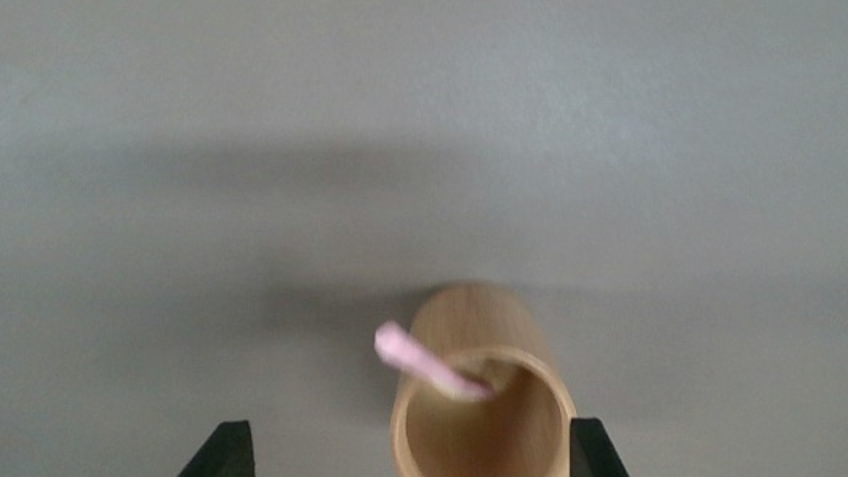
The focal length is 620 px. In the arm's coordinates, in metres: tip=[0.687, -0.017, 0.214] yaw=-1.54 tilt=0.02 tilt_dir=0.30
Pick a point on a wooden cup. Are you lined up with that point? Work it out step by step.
Wooden cup: at (485, 464)
Spot straight below the gripper: (432, 276)
Offset right in the picture ≈ 0.028 m
Offset up in the picture ≈ -0.081 m
Picture right, in the arm's axes = (cos(yaw), sin(yaw)) = (cos(-1.54), sin(-1.54)) = (0.031, -1.000)
Picture up, in the arm's axes = (-sin(yaw), cos(yaw)) = (1.000, 0.031)
Move = offset right × picture right + offset up × picture up = 0.028 × (0.031, -1.000) + (-0.081) × (1.000, 0.031) = (-0.080, -0.031) m
Target = tip + move = (0.687, -0.017) + (-0.080, -0.031) = (0.607, -0.048) m
Length of the move = √((-0.080)² + (-0.031)²) = 0.086 m
Lined up (within 0.02 m)? 0.086 ≥ 0.02, so no
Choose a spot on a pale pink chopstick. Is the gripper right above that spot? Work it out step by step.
Pale pink chopstick: at (400, 349)
Spot straight below the gripper: (432, 276)
Offset right in the picture ≈ -0.010 m
Offset up in the picture ≈ -0.009 m
Picture right, in the arm's axes = (cos(yaw), sin(yaw)) = (cos(-1.54), sin(-1.54)) = (0.031, -1.000)
Picture up, in the arm's axes = (-sin(yaw), cos(yaw)) = (1.000, 0.031)
Move = offset right × picture right + offset up × picture up = -0.010 × (0.031, -1.000) + (-0.009) × (1.000, 0.031) = (-0.009, 0.010) m
Target = tip + move = (0.687, -0.017) + (-0.009, 0.010) = (0.678, -0.007) m
Length of the move = √((-0.009)² + 0.010²) = 0.013 m
Lined up (within 0.02 m)? 0.013 < 0.02, so yes
